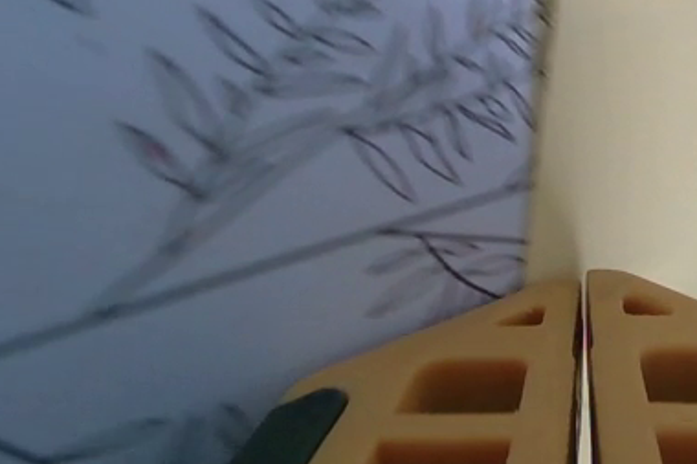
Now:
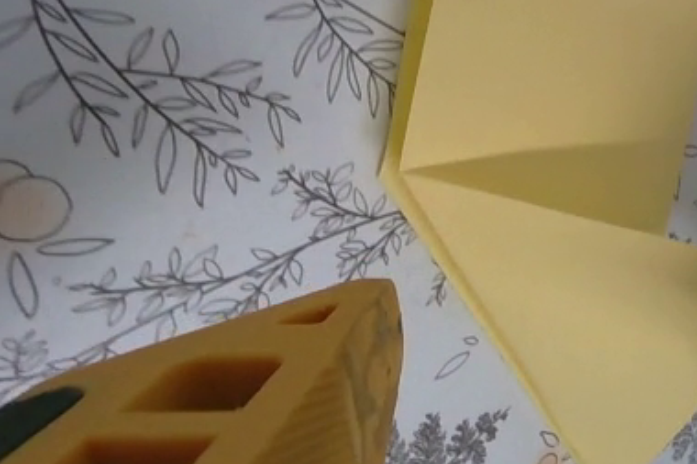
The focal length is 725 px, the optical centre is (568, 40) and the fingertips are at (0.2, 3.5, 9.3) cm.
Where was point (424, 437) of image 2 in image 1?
out of view
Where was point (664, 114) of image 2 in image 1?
out of view
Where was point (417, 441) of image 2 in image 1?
out of view
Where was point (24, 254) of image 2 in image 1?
out of view
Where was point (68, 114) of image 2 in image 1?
out of view
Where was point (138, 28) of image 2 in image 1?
[175, 428]
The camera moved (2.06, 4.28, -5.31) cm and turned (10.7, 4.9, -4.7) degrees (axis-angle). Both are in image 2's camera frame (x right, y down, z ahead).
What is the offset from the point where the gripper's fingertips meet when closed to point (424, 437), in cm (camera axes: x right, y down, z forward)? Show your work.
Same point in image 1: out of view, so can't triangulate
Estimated depth ≈ 15.7 cm
Right of the camera = (x − centre x) × depth / focal length = (424 − 568) × 15.7 / 725 = -3.1 cm
Down from the camera = (y − centre y) × depth / focal length = (437 − 40) × 15.7 / 725 = 8.6 cm
Offset = (right, down, depth) − fingertips = (-3.1, 8.6, 15.7) − (0.2, 3.5, 9.3) = (-3.3, 5.1, 6.4) cm
Between the fingers? no
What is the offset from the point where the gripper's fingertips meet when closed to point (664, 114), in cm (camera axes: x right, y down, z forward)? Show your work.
Same point in image 1: out of view, so can't triangulate
Estimated depth ≈ 19.8 cm
Right of the camera = (x − centre x) × depth / focal length = (664 − 568) × 19.8 / 725 = 2.6 cm
Down from the camera = (y − centre y) × depth / focal length = (114 − 40) × 19.8 / 725 = 2.0 cm
Offset = (right, down, depth) − fingertips = (2.6, 2.0, 19.8) − (0.2, 3.5, 9.3) = (2.4, -1.5, 10.5) cm
Between the fingers? no
